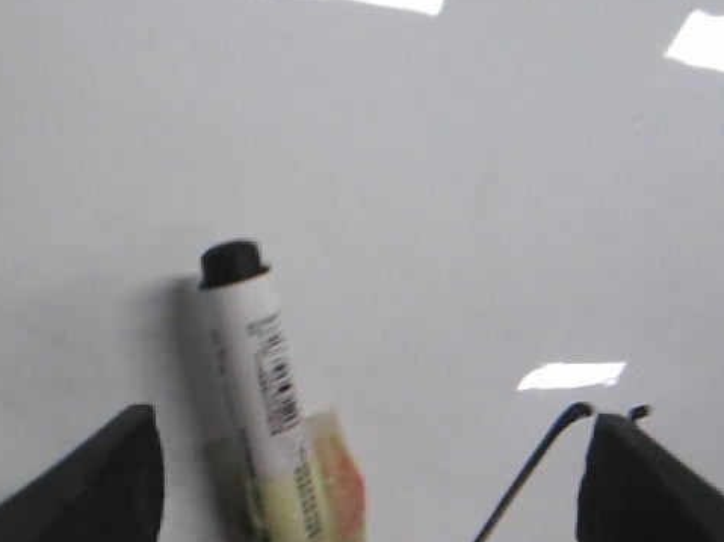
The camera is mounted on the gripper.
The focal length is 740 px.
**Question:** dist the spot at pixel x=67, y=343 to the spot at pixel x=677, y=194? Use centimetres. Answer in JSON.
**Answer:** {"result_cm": 19.3}

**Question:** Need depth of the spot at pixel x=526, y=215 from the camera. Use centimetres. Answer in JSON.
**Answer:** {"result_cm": 22.2}

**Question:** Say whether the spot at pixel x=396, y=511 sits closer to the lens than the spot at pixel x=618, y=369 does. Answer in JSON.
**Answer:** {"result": true}

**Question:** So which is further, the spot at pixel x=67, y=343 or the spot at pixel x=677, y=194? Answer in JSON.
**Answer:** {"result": "spot at pixel x=677, y=194"}

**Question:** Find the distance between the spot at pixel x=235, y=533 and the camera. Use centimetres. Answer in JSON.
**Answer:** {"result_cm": 19.0}

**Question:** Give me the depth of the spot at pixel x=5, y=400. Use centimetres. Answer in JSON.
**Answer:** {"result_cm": 16.5}

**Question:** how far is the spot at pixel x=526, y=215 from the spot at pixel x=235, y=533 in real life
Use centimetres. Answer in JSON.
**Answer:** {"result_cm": 12.0}

